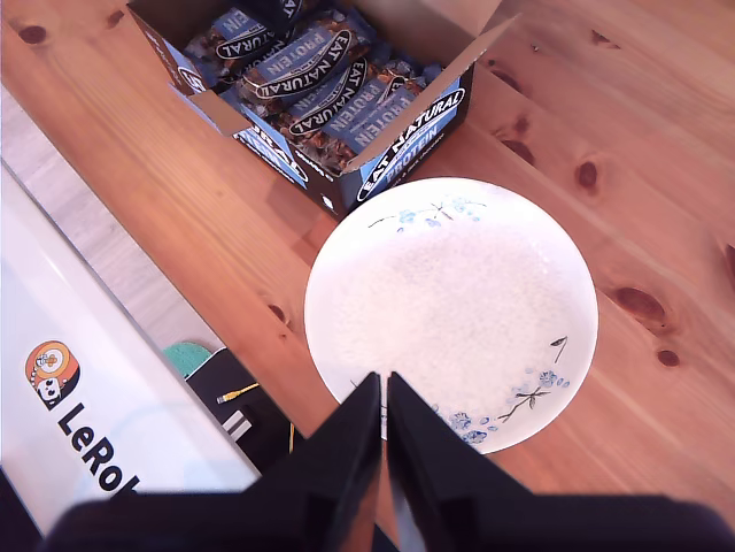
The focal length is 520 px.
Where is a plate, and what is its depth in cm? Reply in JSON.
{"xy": [450, 286], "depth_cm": 38.3}
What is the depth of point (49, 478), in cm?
35.0
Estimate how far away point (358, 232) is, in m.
0.382
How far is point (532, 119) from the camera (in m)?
0.440
